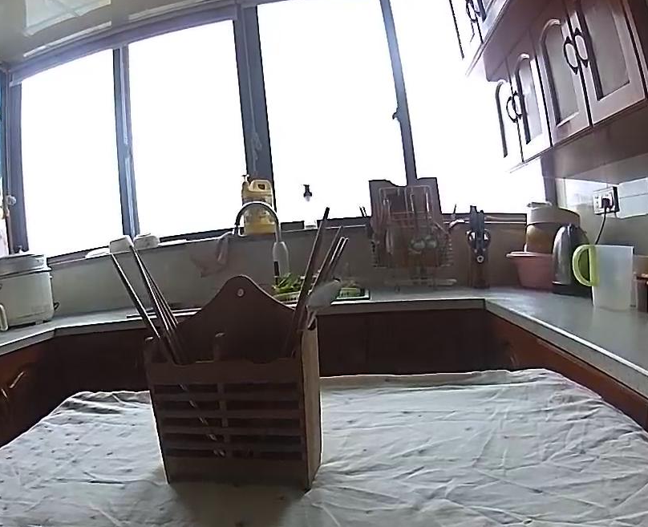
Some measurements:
[INFO] nearer item, the surface at (47, 28) vs the surface at (373, 239): The surface at (373, 239).
[INFO] nearer item, the surface at (451, 24) vs the surface at (5, 293): The surface at (5, 293).
[INFO] nearer item, the surface at (542, 229) vs the surface at (326, 179): The surface at (542, 229).
[INFO] lens-to-surface at (298, 210) distance: 2.21 metres.
[INFO] direct distance the surface at (298, 210)–the surface at (47, 28): 1.67 metres.
